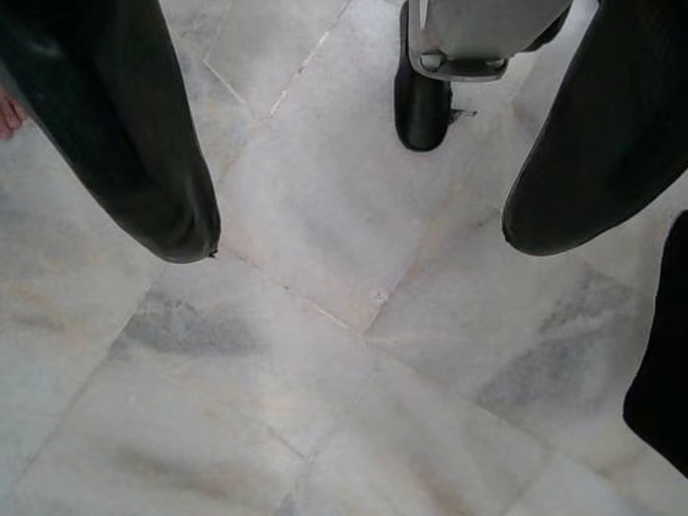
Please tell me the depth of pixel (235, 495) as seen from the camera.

About 69.3 cm

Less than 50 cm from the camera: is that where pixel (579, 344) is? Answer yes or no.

No

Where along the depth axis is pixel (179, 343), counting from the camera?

About 68.3 cm

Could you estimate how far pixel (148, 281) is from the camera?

About 67.2 cm

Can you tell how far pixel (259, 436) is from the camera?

About 68.5 cm

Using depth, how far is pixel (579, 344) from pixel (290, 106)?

About 50.2 cm

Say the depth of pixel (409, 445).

About 67.8 cm

